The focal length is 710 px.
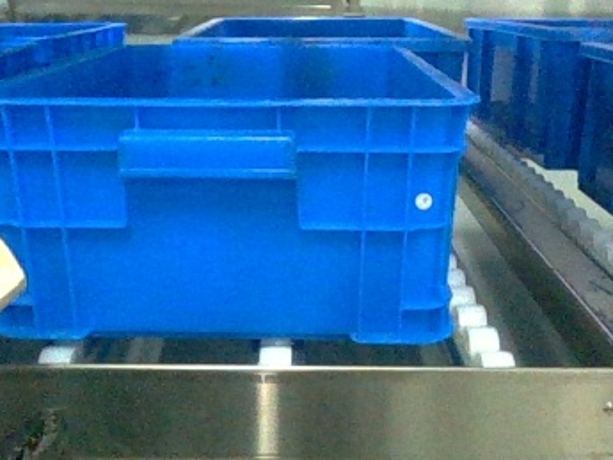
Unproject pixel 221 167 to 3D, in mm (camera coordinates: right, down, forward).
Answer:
(-50, -36, 419)

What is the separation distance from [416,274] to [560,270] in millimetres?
158

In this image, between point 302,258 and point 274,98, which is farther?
point 274,98

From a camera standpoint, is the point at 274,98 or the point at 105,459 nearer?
the point at 105,459

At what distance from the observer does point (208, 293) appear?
470 millimetres

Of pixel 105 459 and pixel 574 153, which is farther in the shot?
pixel 574 153

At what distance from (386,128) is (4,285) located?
229mm

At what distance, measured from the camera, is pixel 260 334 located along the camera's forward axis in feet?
1.589

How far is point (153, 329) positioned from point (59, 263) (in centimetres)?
7.5

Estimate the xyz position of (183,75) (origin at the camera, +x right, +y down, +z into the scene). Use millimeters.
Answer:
(-143, -179, 838)

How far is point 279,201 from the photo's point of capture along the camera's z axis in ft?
1.454

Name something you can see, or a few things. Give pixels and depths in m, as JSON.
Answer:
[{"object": "white rollers", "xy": [475, 324], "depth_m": 0.500}, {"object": "blue crate", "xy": [221, 190], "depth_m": 0.440}]

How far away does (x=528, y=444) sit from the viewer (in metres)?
0.420

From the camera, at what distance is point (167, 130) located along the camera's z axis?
0.425 meters

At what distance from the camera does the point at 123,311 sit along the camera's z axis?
47.3 centimetres

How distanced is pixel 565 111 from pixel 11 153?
681mm

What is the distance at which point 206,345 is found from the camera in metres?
0.492

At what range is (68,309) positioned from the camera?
0.469m
